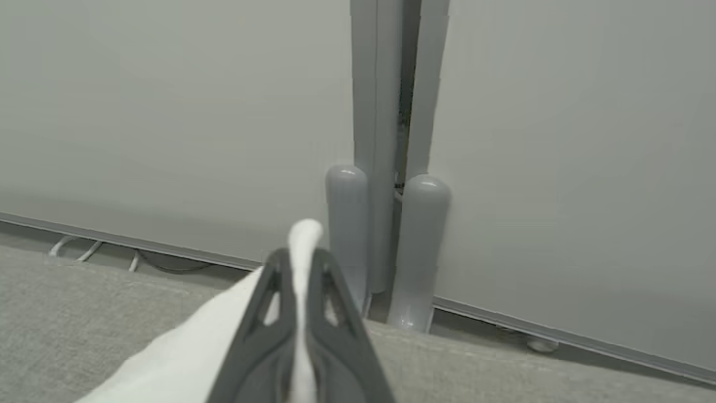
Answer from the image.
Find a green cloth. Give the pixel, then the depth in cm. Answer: I don't see a green cloth.
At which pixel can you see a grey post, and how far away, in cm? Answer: (379,37), 35.2cm
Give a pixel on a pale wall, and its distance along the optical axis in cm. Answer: (23,37), 39.4cm
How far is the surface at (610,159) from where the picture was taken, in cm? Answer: The camera is 37.2cm from the surface at (610,159).
